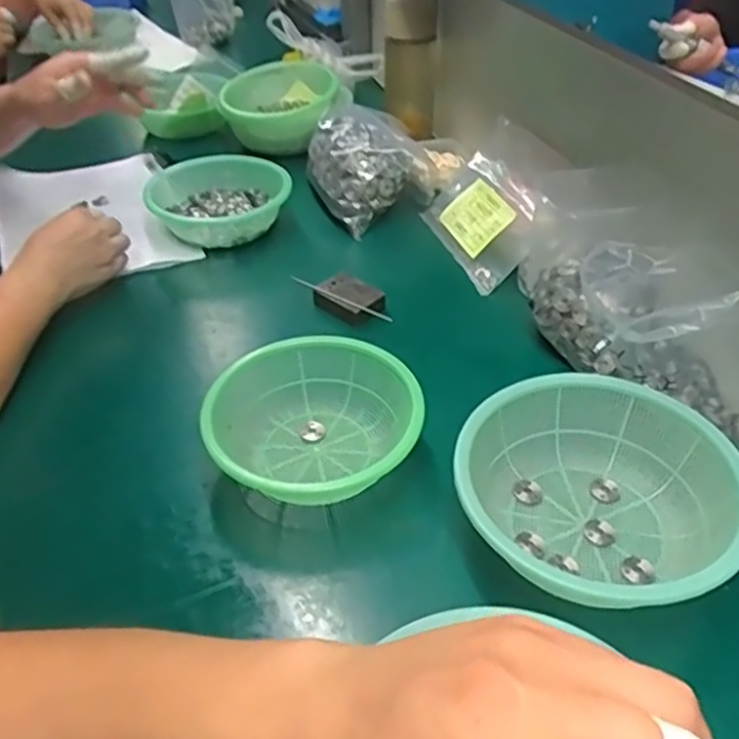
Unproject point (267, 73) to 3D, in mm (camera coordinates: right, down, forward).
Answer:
(-153, -446, 1060)

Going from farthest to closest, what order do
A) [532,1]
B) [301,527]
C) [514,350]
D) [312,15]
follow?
[312,15], [532,1], [514,350], [301,527]

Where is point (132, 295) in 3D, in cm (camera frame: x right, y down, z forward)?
(-25.4, -7.9, 75.3)

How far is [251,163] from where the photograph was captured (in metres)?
0.865

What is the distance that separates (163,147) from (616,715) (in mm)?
1041

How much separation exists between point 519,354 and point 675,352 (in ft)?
0.457

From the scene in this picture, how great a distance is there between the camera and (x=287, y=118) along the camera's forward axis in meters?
0.972

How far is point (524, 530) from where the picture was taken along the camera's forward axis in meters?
0.501

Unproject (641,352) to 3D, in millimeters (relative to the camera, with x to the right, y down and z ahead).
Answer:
(231, -14, 598)

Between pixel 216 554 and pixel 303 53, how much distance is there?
926 mm

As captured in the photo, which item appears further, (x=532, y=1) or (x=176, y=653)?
(x=532, y=1)

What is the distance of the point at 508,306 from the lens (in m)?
0.726

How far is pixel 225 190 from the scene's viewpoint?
0.869 m

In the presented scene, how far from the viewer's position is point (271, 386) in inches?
23.61

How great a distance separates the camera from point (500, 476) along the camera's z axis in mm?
533

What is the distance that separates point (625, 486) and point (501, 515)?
0.328ft

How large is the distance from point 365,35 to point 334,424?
0.929 meters

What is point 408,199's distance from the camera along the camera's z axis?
34.21 inches

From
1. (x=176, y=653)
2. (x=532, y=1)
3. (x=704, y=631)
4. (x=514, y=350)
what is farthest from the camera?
(x=532, y=1)

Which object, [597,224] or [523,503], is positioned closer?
[523,503]

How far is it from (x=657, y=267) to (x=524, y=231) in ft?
0.701

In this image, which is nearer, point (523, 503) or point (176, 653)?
point (176, 653)

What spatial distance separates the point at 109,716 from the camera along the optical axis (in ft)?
0.913
